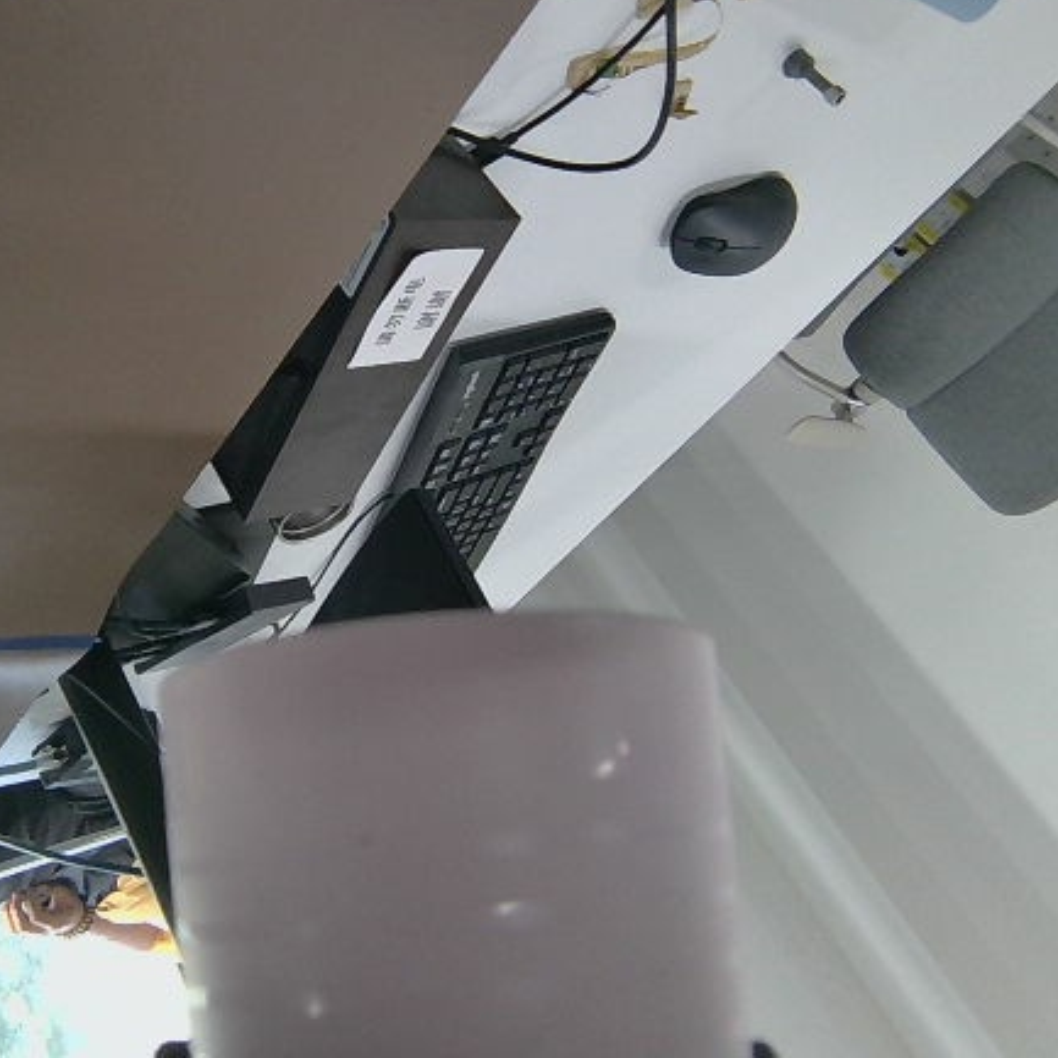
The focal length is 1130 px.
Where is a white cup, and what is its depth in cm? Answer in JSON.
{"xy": [450, 824], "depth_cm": 11.6}
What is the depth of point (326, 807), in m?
0.120
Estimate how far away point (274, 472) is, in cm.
63.6
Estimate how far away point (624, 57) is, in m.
0.601
